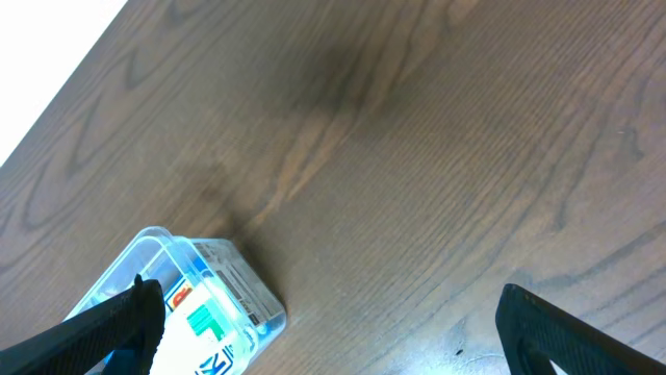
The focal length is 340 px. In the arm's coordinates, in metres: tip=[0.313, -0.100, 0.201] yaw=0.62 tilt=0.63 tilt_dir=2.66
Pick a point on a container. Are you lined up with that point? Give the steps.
Container: at (223, 293)
Going straight down, the gripper lands at: (406, 255)
Offset right in the image ≈ -0.143 m
Offset up in the image ≈ -0.031 m
Image right, in the arm's axes = (cos(yaw), sin(yaw)) = (cos(0.62), sin(0.62)) = (0.814, 0.581)
Image up, in the arm's axes = (-sin(yaw), cos(yaw)) = (-0.581, 0.814)
Move = offset right · image right + offset up · image up = -0.143 · (0.814, 0.581) + (-0.031) · (-0.581, 0.814) = (-0.098, -0.108) m
Target = tip + move = (0.313, -0.100) + (-0.098, -0.108) = (0.215, -0.208) m
Length of the move = √((-0.098)² + (-0.108)²) = 0.146 m
Lined up (within 0.02 m)? 0.146 ≥ 0.02, so no
